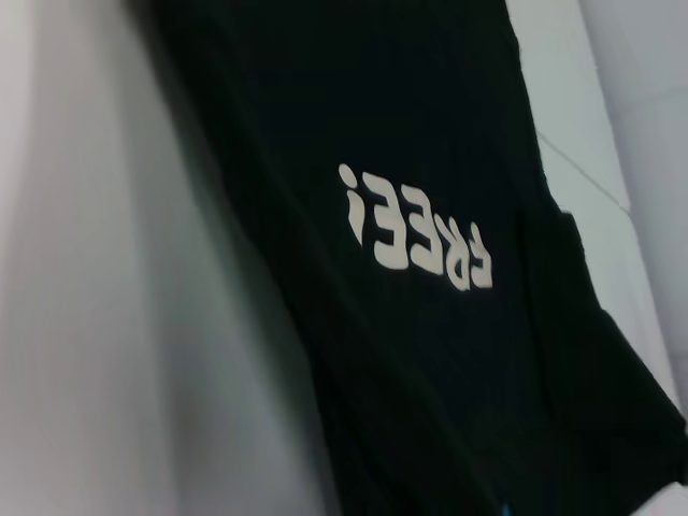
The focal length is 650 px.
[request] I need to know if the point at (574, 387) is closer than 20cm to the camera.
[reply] no
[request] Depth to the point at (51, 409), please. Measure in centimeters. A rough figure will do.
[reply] Roughly 18cm.
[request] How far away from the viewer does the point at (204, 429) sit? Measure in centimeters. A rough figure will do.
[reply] 21cm from the camera.
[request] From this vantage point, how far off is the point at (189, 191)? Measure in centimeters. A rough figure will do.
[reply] It's 24cm away.
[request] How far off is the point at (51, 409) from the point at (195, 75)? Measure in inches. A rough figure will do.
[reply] Just about 5in.
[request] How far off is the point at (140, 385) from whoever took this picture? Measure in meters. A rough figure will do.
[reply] Estimated at 0.20m.
